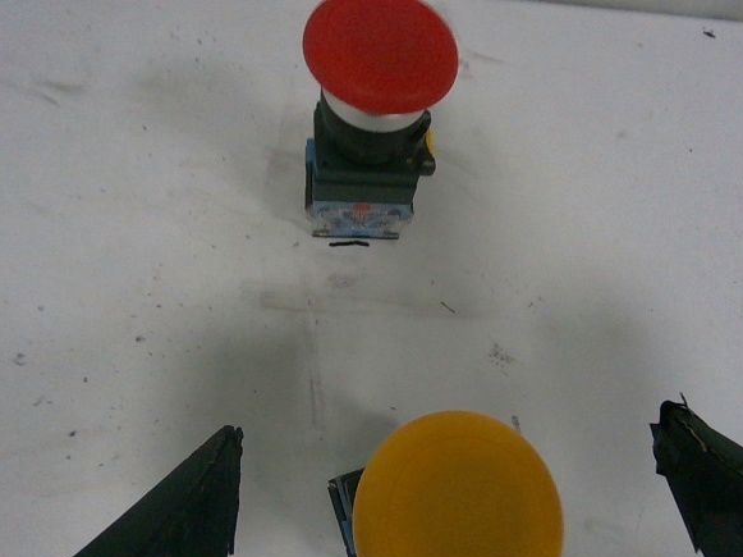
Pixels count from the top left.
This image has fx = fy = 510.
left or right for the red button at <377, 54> I'm going with left.
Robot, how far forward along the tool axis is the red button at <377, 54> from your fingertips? 0.060 m.
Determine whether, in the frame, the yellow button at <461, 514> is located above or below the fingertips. The yellow button at <461, 514> appears below the fingertips in the frame.
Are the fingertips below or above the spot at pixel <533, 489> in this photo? The fingertips appear above the spot at pixel <533, 489> in the photo.
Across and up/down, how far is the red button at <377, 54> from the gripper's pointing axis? It's 0.011 m left and 0.063 m up in the gripper's frame.
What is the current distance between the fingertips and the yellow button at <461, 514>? It's 0.019 m.
